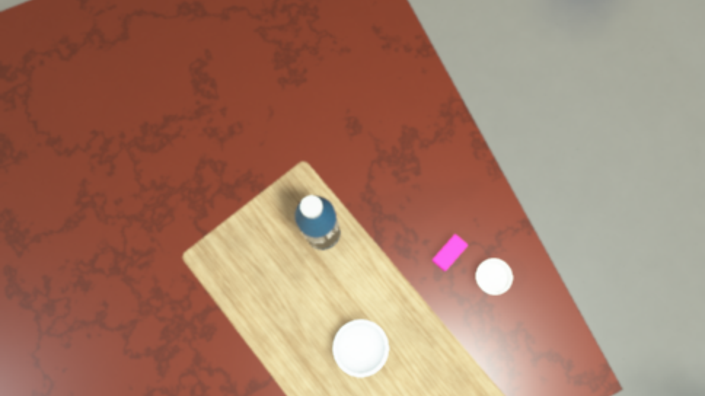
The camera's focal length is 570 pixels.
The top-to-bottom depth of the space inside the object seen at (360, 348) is 40mm.
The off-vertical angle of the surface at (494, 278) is 90 deg.
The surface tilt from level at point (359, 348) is 1 deg.
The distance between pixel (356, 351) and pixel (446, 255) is 222mm.
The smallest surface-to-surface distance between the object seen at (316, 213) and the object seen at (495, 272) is 243mm.
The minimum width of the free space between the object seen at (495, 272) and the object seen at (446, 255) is 38mm.
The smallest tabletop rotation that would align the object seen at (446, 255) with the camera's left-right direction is 47 deg.
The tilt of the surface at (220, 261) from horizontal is 0 deg.
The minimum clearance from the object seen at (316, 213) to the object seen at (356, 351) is 134mm.
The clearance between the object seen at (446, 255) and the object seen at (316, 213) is 166mm.
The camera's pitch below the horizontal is 75 deg.
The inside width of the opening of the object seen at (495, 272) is 54mm.
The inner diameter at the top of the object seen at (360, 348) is 80mm.
